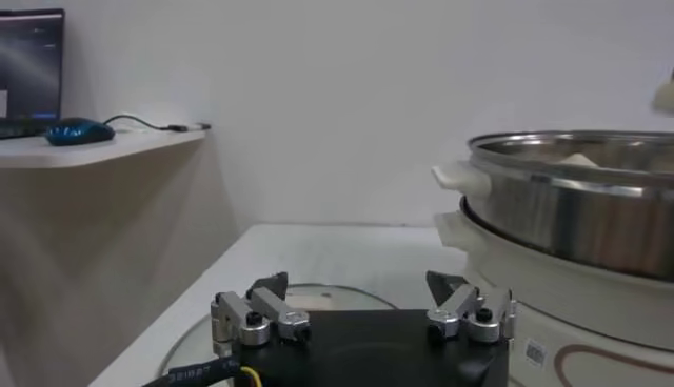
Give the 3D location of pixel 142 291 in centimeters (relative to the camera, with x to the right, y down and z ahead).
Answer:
(-49.5, 23.8, 85.9)

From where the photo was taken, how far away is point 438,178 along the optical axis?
1.124ft

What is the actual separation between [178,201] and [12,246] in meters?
0.48

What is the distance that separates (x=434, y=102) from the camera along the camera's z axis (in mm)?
662

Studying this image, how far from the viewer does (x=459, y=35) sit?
0.62 m

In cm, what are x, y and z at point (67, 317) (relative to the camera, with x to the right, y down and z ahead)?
(-72.4, 31.9, 90.9)

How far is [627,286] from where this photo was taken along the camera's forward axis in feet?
0.79

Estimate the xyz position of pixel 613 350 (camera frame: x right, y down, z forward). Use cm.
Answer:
(20.5, 11.6, 25.7)

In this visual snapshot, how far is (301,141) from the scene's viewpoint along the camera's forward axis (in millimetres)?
715

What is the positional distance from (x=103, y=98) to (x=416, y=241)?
2.375ft

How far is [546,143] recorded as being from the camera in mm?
448

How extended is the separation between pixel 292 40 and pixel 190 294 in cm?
48.8

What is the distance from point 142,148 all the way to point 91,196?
0.38m

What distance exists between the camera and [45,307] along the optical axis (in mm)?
908

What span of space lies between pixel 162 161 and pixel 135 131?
0.412 ft

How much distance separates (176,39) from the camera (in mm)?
689

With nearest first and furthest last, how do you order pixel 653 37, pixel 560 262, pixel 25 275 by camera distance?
pixel 560 262, pixel 653 37, pixel 25 275

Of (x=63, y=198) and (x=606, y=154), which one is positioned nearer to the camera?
(x=606, y=154)

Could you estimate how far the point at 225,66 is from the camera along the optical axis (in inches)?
27.22

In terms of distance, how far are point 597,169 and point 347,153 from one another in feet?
1.66

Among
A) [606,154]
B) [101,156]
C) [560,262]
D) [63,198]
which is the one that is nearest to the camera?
[560,262]

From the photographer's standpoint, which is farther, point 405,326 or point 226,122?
point 226,122

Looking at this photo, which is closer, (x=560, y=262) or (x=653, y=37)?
(x=560, y=262)
